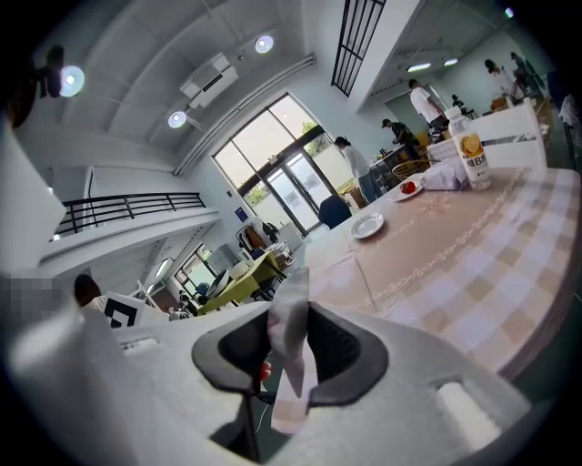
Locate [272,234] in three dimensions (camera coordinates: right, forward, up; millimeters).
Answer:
(-583, 4001, -46)

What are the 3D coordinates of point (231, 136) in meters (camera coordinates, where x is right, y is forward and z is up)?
(-2.051, 3.863, 3.240)

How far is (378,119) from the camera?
3.05m

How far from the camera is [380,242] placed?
318mm

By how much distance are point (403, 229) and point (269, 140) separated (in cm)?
468.2

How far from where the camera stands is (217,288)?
1.31 meters

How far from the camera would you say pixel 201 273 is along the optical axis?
4.81m

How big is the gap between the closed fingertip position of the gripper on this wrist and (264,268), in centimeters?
169.1

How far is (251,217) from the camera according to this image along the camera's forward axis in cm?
421.8

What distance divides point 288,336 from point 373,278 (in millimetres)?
229

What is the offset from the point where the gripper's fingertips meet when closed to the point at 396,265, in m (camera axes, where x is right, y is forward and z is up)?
(0.208, 0.116, -0.009)

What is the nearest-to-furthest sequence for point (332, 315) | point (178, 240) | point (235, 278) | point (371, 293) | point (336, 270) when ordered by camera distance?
point (332, 315) → point (371, 293) → point (336, 270) → point (235, 278) → point (178, 240)

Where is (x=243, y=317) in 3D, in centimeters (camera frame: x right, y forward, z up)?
(-3.0, 7.3, -5.1)

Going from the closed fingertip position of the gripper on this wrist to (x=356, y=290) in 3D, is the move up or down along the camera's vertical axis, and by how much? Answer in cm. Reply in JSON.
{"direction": "down", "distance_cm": 6.2}

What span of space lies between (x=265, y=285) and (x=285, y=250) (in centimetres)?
179.3

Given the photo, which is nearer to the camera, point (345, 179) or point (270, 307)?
point (270, 307)

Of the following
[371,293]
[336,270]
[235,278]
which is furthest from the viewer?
[235,278]

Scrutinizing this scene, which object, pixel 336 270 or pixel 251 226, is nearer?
pixel 336 270

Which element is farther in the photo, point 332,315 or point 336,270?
point 336,270

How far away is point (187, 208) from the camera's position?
3.59m

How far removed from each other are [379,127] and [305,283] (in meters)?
5.11

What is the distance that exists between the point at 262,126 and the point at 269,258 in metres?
4.33

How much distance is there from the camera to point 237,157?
403.5 cm

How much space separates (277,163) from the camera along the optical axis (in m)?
3.97

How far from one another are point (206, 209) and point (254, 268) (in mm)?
3793

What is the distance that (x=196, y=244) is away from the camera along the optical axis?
14.978ft

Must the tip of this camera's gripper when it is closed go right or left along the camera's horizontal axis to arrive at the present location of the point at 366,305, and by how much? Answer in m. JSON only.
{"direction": "right", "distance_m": 0.133}
